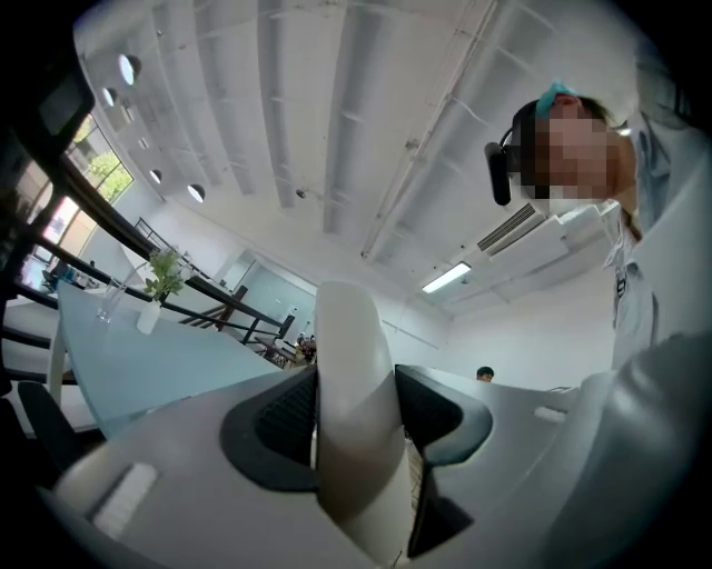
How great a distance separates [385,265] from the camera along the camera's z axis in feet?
13.560

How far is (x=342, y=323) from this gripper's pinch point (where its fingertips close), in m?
0.031

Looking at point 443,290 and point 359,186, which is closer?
point 359,186

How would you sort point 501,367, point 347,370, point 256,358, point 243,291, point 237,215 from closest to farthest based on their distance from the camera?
point 347,370 < point 256,358 < point 501,367 < point 243,291 < point 237,215

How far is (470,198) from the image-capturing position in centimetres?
196.7

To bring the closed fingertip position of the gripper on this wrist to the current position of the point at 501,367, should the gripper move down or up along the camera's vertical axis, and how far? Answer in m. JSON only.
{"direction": "down", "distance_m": 1.377}

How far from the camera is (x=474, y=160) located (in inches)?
61.18

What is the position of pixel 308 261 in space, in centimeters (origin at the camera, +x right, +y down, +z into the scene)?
(-109.5, -50.8, 388.5)

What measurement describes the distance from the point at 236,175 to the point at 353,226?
3.243 metres

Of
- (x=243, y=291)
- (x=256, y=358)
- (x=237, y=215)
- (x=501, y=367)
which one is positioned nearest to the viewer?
(x=256, y=358)

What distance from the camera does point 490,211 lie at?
76.20 inches

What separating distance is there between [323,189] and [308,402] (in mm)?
3483

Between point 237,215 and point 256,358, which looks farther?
point 237,215

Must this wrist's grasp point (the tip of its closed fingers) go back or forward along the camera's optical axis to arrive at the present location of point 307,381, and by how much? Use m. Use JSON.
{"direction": "back", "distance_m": 0.023}

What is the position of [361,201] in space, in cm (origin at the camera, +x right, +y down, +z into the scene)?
(11.5, -156.3, 303.5)

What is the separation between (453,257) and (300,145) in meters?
3.523

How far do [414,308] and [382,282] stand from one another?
1.031 metres

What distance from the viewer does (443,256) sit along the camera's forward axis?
119.87 inches

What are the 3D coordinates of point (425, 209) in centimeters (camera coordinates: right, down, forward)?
(114.2, -119.7, 248.6)

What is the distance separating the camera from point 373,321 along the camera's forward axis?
0.124m

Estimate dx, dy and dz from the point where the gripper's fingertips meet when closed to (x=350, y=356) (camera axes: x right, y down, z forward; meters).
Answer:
(-0.011, -0.005, -0.004)

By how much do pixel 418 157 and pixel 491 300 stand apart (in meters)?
3.077

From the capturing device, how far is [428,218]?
258.4 centimetres

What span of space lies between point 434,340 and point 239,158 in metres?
6.529

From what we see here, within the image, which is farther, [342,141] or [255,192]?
[255,192]

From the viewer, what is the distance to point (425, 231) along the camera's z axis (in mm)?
2815

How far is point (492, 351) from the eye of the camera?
2.484m
